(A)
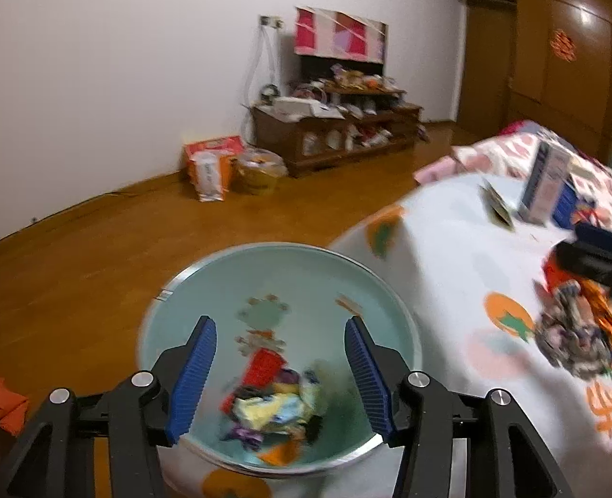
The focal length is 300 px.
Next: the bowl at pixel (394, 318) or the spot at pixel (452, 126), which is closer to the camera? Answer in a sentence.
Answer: The bowl at pixel (394, 318) is nearer the lens.
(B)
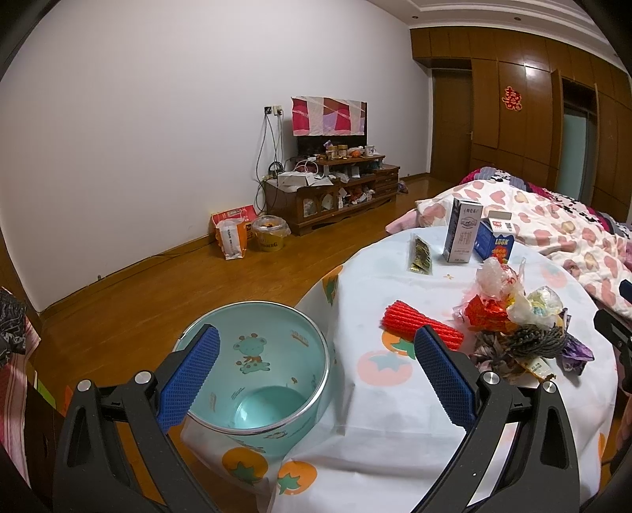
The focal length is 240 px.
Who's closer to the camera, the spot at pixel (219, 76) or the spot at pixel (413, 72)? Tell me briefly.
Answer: Should be the spot at pixel (219, 76).
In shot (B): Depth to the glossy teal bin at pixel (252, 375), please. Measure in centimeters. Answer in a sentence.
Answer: The glossy teal bin at pixel (252, 375) sits about 44.0 cm away.
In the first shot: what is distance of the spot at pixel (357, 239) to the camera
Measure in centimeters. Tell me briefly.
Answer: Maybe 45.8 cm.
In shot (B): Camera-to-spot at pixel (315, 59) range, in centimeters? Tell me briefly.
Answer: About 180.4 cm from the camera.
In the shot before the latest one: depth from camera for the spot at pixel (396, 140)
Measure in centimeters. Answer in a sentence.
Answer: The depth is 232.6 cm.
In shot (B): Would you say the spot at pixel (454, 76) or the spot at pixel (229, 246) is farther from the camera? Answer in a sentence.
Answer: It's the spot at pixel (454, 76).
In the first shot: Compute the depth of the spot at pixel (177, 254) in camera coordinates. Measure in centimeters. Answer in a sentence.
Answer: The camera is 122.0 cm from the spot at pixel (177, 254).
